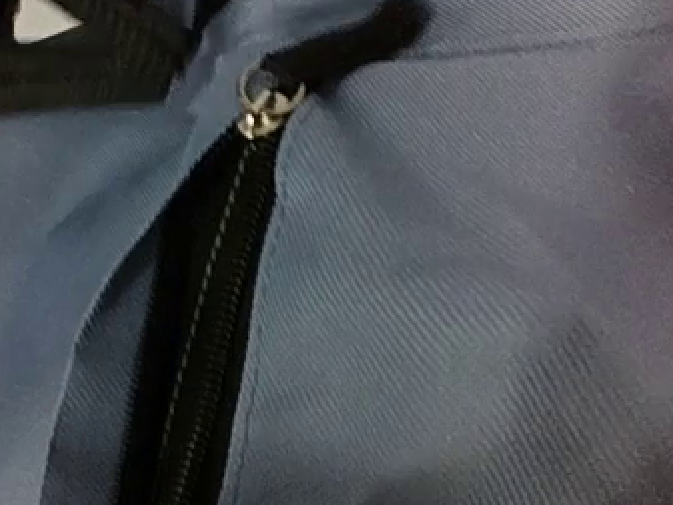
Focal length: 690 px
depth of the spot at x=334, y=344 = 13.2 cm
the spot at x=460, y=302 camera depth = 12.4 cm
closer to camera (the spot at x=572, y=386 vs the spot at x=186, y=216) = the spot at x=572, y=386
